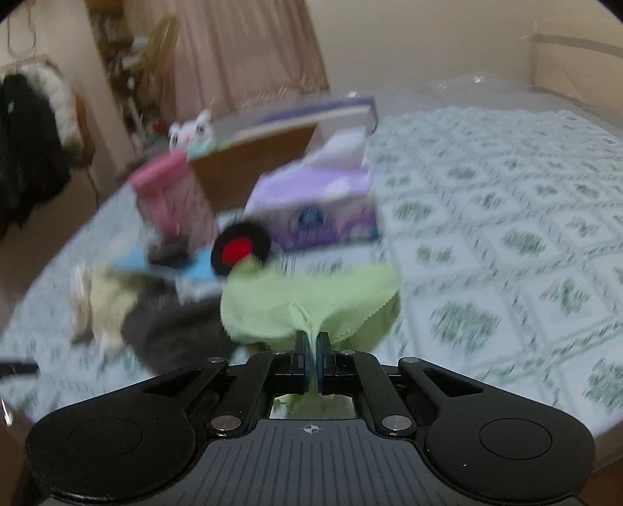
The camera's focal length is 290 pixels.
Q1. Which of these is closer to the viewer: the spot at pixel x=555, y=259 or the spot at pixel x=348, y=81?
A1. The spot at pixel x=555, y=259 is nearer the lens.

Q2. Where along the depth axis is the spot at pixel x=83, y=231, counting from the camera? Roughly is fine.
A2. It's 652 mm away.

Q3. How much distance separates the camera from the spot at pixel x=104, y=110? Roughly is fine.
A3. Maybe 1386 mm.

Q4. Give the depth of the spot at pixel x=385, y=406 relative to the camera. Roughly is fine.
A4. It's about 68 mm away.

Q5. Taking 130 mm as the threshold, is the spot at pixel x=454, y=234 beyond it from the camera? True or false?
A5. True

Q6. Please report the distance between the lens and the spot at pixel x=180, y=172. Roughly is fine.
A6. It's 323 mm away.

